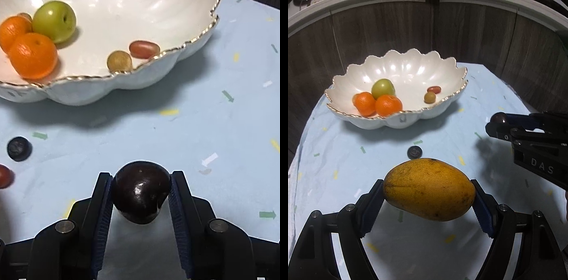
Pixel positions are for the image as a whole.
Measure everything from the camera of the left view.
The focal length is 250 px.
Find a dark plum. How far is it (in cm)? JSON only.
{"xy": [142, 191], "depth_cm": 10.4}
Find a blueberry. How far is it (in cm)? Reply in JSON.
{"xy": [19, 149], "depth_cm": 18.2}
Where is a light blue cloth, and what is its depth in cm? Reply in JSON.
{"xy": [258, 119], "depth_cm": 20.6}
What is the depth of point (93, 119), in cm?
20.9
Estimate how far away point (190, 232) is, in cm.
7.7
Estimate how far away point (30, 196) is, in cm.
16.7
